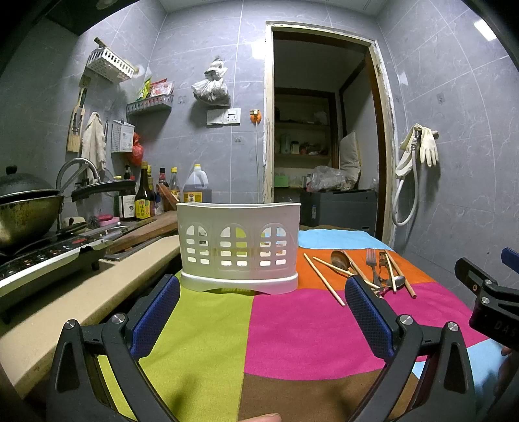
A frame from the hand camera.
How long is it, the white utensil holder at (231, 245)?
I make the white utensil holder at (231, 245) about 17.3 cm.
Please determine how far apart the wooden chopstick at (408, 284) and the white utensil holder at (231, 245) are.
I'd say 29.3 cm.
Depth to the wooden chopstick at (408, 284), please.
Close to 25.0 cm.
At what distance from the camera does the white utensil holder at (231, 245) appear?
It's 26.4 cm away.
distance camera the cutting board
Estimated at 56.8 cm.
